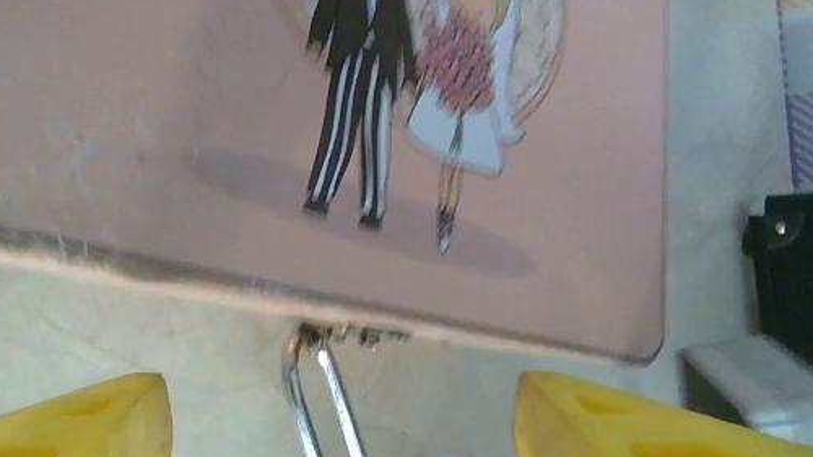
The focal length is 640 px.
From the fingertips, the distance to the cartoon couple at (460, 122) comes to 89 mm.
